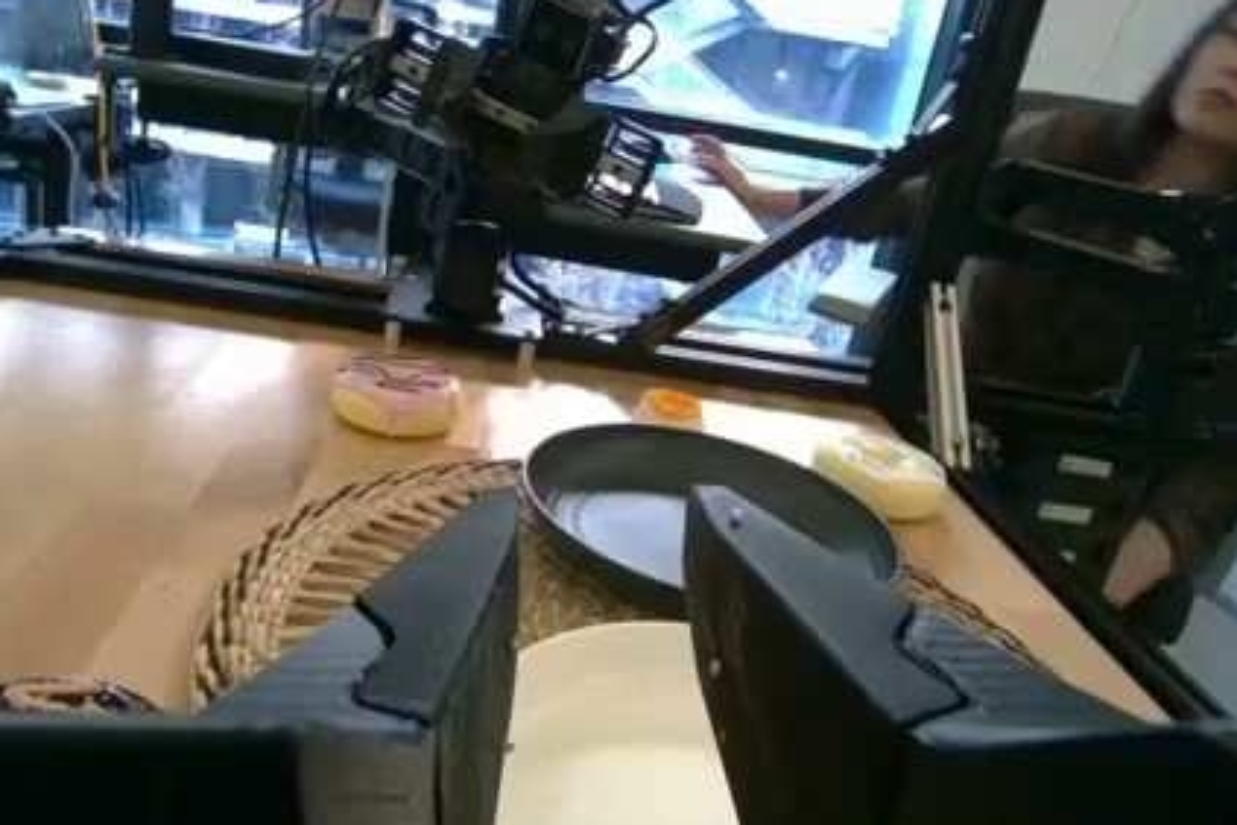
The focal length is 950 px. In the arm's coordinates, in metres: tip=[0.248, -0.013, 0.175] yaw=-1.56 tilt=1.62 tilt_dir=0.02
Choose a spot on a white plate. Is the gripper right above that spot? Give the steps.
White plate: at (615, 811)
Where the gripper would land: below the image
Error right in the image ≈ 0.052 m
Error up in the image ≈ 0.155 m
Image right, in the arm's axes = (cos(yaw), sin(yaw)) = (cos(-1.56), sin(-1.56)) = (0.011, -1.000)
Image up, in the arm's axes = (-sin(yaw), cos(yaw)) = (1.000, 0.011)
Move = error right · image right + error up · image up = 0.052 · (0.011, -1.000) + 0.155 · (1.000, 0.011) = (0.156, -0.050) m
New position = tip + move = (0.248, -0.013) + (0.156, -0.050) = (0.404, -0.063) m
Distance to move = √(0.156² + (-0.050)²) = 0.164 m
Lined up (within 0.02 m)? 0.164 ≥ 0.02, so no
